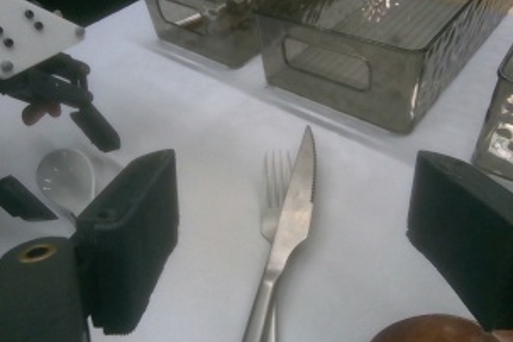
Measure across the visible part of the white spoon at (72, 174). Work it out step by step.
Real size ≈ 4.1 cm
Edge pixels: (49, 198), (87, 160)
Size in pixels = √((87 - 49)² + (198 - 160)²) = 54 px
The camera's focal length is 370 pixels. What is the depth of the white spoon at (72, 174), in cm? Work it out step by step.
Depth = focal length · real size / size in pixels = 370 · 4.1 / 54 = 28.1 cm
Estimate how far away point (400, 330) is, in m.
0.176
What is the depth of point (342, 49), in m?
0.272
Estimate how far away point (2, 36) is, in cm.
19.0
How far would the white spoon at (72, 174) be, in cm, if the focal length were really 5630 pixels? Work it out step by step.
Depth = focal length · real size / size in pixels = 5630 · 4.1 / 54 = 427.5 cm
